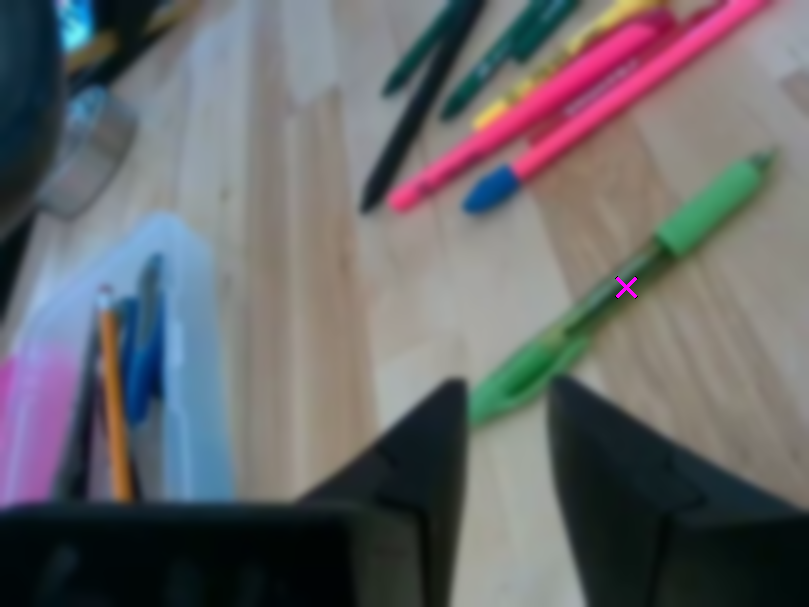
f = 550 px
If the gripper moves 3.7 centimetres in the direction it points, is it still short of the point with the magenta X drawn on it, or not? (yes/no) Yes
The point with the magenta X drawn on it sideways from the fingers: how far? It comes to 4.3 centimetres right.
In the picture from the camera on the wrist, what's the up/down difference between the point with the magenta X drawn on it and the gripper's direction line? Around 0.2 centimetres up, I think.
